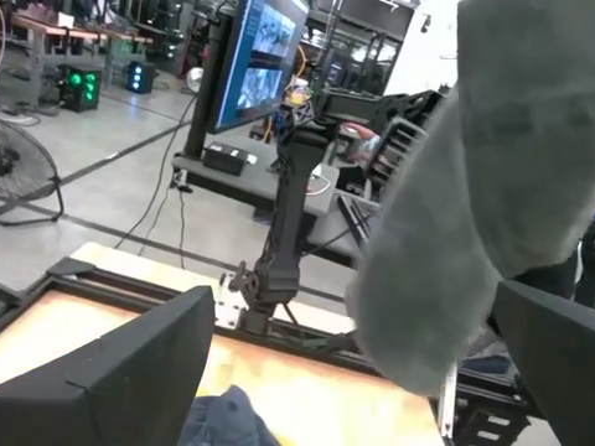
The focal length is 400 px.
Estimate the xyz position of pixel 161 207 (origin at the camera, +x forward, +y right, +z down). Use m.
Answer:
(3.252, -1.081, -0.123)

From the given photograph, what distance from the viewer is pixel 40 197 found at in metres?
2.527

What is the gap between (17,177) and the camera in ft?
7.902

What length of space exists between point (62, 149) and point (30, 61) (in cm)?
160.6

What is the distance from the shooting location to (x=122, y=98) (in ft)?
20.037

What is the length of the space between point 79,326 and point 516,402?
0.855 meters

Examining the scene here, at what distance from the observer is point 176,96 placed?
262.54 inches

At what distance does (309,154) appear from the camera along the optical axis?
673 millimetres

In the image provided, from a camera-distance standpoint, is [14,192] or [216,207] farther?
[216,207]

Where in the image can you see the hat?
(496, 186)

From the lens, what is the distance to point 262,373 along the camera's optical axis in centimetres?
69.8

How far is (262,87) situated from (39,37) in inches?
176.72

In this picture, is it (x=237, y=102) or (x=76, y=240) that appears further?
(x=76, y=240)

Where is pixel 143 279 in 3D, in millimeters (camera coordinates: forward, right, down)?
(819, -310, 114)

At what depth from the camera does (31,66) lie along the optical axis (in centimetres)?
455.5

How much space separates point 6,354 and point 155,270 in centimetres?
32.2

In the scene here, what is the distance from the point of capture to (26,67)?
464.9 cm

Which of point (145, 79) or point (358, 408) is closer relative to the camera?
point (358, 408)
